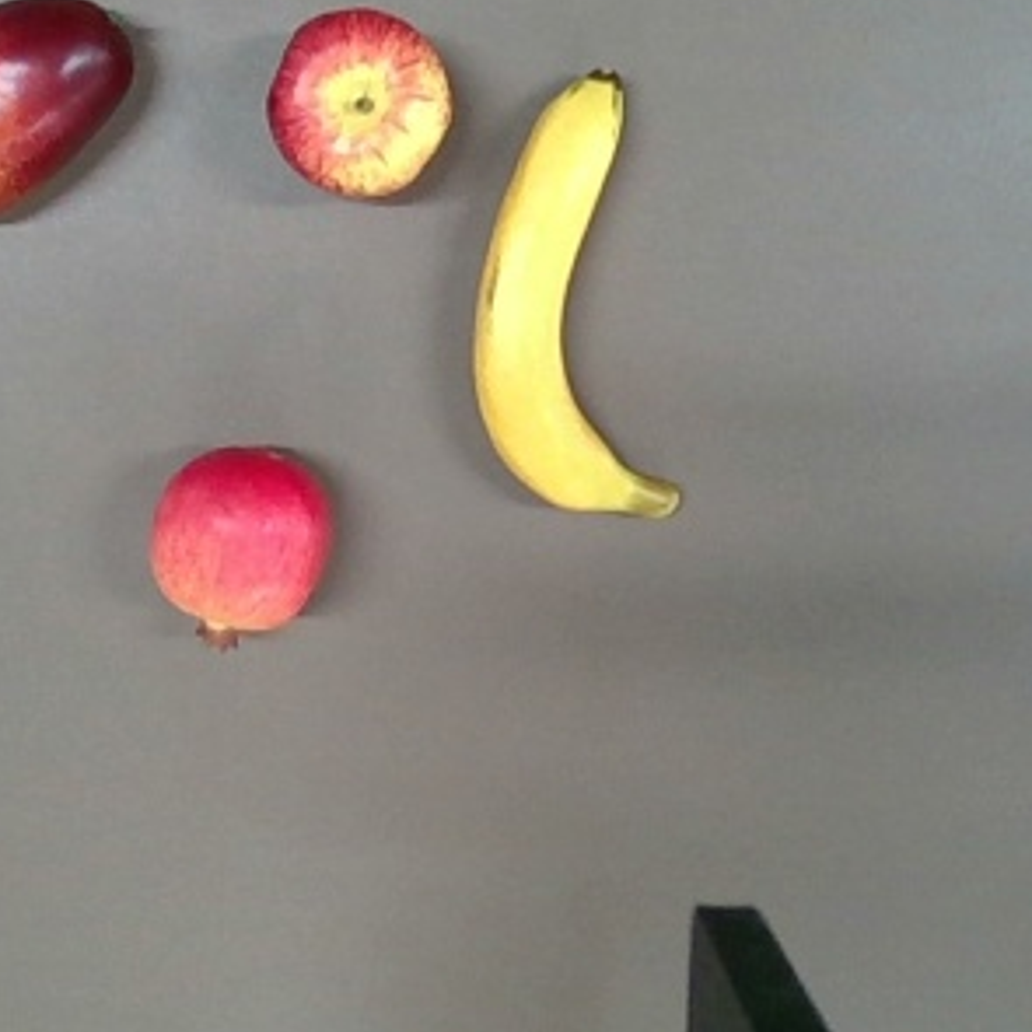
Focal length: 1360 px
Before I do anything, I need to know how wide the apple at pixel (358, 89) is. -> Maybe 6.8 cm.
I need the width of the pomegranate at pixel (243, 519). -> That'd be about 8.1 cm.
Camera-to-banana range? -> The camera is 57.7 cm from the banana.
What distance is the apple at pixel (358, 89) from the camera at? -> Roughly 52.8 cm.
